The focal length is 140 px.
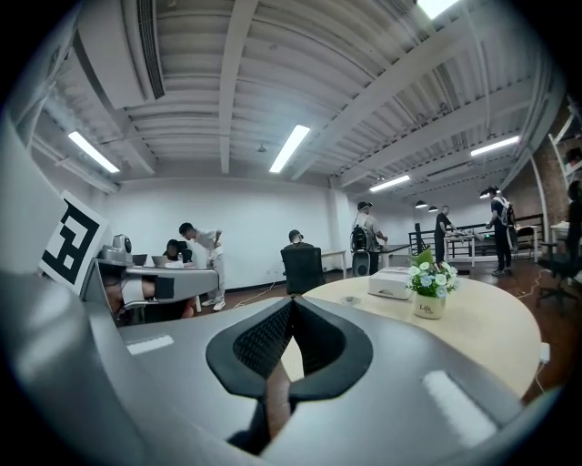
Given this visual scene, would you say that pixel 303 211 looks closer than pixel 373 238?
No

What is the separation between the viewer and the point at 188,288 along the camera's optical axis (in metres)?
0.119

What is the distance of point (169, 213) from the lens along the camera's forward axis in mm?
2339

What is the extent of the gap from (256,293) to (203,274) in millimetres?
2902

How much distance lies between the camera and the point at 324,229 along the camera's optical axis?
12.586ft

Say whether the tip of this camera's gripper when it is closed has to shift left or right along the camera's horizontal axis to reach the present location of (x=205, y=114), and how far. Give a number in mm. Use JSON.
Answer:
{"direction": "left", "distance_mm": 1280}

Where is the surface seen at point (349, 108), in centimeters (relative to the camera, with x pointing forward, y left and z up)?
(153.3, -84.3, 177.3)

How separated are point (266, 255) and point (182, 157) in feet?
9.630

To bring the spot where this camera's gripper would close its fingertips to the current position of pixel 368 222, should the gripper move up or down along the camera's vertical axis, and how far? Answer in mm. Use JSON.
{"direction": "up", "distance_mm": 164}

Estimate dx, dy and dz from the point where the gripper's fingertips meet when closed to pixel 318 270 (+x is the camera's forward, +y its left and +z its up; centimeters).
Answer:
(141.9, -31.4, -41.9)

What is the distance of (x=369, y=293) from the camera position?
1.975 feet

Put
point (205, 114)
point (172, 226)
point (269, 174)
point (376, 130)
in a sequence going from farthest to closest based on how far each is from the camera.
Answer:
1. point (269, 174)
2. point (172, 226)
3. point (376, 130)
4. point (205, 114)

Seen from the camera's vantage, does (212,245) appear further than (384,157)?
No

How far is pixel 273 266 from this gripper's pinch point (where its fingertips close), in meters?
3.175

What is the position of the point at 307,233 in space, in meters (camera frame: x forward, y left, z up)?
(3.614, -0.418, -0.098)

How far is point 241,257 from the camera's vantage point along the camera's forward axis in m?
2.879

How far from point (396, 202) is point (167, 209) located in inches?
323.91

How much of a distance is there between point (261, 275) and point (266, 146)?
2.788 meters

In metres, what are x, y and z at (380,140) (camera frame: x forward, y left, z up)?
(2.295, -1.866, 1.880)

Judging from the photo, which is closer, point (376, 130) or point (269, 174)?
point (376, 130)

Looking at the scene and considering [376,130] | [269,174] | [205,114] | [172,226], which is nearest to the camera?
[205,114]

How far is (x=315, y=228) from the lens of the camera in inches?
146.32

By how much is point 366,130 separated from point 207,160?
133.25 inches

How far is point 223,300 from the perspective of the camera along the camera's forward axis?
6.729 ft

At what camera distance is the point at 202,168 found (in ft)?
8.572

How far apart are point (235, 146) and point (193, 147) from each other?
878mm

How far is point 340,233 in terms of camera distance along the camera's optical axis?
3.738 m
